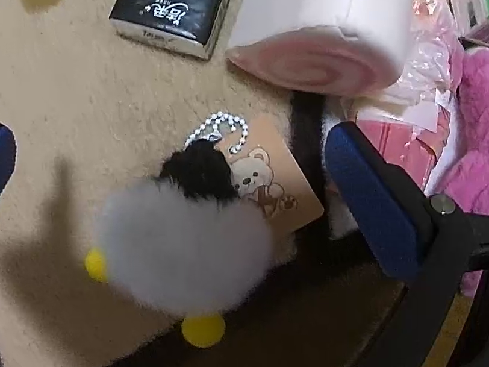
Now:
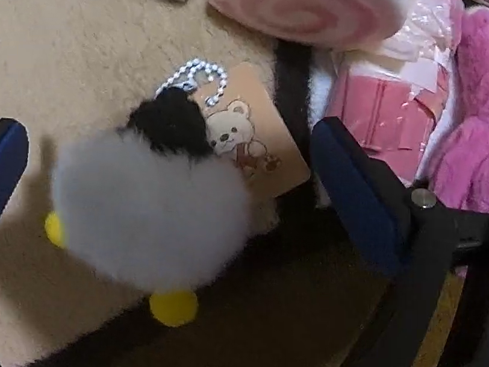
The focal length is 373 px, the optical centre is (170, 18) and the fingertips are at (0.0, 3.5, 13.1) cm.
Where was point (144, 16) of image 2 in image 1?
[172, 73]
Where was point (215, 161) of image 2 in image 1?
[239, 203]
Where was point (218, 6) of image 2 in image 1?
[239, 64]
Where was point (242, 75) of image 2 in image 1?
[262, 125]
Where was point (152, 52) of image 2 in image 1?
[180, 107]
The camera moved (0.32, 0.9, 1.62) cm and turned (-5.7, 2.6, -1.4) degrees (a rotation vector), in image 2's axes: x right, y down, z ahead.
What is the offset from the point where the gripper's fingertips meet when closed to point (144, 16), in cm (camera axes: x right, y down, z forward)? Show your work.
Match in image 1: (172, 73)
Lens distortion: small
Corrected for the turn = (172, 73) rotated by (5.7, -2.6, 1.4) degrees = (154, 35)
Disparity in y = 35 − 16 = 19 px
Pixels from centre = 35 − 18 = 17 px
Depth = (focal length × move down − pixels from centre × move ahead) / disparity = (373 × 0.9 − 17 × 1.62) / 19 = (335.7 − 27.54) / 19 = 308.16 / 19 = 16.2 cm
Right of the camera = (x − centre x) × depth / focal length = (144 − 170) × 16.2 / 373 = -1.1 cm
Down from the camera = (y − centre y) × depth / focal length = (16 − 18) × 16.2 / 373 = -0.1 cm
Offset = (right, down, depth) − fingertips = (-1.1, -0.1, 16.2) − (0.0, 3.5, 13.1) = (-1.1, -3.6, 3.1) cm
Would the fingertips close on that exact spot? no
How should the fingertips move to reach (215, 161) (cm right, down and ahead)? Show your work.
Match in image 1: (239, 203)
Lens distortion: too large to triangulate
Depth by eye ≈ 10.1 cm
Right of the camera ≈ 1.3 cm
Down from the camera ≈ 4.1 cm
Offset = (right, down, depth) − fingertips = (1.3, 4.1, 10.1) − (0.0, 3.5, 13.1) = (1.3, 0.6, -3.0) cm
Would the fingertips close on that exact spot? maybe
